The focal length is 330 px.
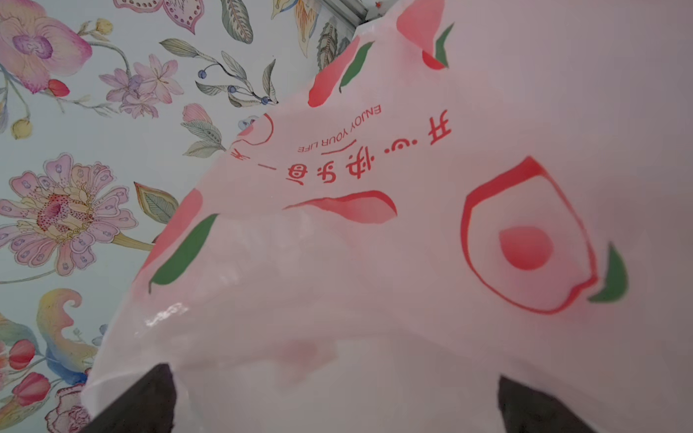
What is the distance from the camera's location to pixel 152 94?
17.91 inches

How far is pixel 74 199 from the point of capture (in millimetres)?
433

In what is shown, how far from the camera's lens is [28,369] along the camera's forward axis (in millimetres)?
449

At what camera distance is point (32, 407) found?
0.46 m

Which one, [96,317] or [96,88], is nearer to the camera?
[96,88]

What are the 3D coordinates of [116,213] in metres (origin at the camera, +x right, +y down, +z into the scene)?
(-0.332, -0.005, 0.466)

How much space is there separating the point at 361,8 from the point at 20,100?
512 millimetres

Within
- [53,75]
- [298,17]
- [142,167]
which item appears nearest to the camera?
[53,75]

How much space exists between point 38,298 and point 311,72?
51.6 centimetres

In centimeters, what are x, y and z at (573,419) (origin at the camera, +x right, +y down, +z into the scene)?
(4.8, 4.0, 7.5)

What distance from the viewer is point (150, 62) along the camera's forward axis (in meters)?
0.44

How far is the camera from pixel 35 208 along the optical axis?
41.2 centimetres

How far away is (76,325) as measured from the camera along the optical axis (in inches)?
18.47

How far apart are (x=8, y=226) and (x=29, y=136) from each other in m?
0.11

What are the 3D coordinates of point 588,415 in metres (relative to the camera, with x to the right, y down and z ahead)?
(0.121, 0.093, 0.178)

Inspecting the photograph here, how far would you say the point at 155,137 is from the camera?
0.47 m

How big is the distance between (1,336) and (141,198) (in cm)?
23.3

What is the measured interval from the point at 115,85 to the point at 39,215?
0.614 feet

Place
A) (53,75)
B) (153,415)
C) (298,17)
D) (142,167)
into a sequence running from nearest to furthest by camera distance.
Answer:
(153,415), (53,75), (142,167), (298,17)

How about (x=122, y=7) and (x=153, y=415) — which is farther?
(x=122, y=7)

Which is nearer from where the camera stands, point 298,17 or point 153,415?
point 153,415

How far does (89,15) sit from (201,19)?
0.14 m

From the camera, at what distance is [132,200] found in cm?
47.3
